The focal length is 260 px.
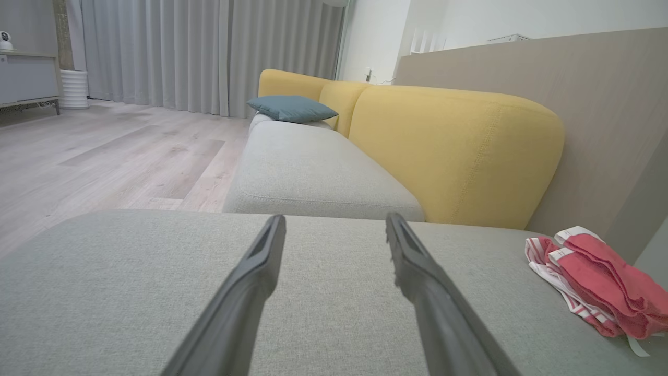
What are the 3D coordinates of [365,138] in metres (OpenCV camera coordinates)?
(0.166, -0.328, 1.380)

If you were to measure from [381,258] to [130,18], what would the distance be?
4097 mm

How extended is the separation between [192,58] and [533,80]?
3.602 m

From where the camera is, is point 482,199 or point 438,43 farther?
point 438,43

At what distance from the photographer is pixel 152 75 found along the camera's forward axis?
309.6 cm

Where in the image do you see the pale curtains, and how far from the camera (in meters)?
[208, 51], 3.122 meters

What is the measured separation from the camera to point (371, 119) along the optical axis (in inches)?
52.16

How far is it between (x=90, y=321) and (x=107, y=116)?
303.0 cm

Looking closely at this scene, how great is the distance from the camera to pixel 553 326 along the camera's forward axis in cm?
31.2

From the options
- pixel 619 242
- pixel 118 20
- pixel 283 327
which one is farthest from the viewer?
pixel 118 20

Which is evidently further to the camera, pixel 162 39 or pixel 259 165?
pixel 162 39

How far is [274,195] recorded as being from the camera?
634 mm

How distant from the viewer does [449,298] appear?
0.065 m

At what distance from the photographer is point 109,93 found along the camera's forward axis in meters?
3.081

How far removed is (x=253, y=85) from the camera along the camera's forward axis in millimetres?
3402

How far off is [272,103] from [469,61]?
1.180 meters

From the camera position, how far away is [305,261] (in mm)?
347

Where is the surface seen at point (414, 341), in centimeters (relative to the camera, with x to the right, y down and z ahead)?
(8.2, 14.7, 26.0)
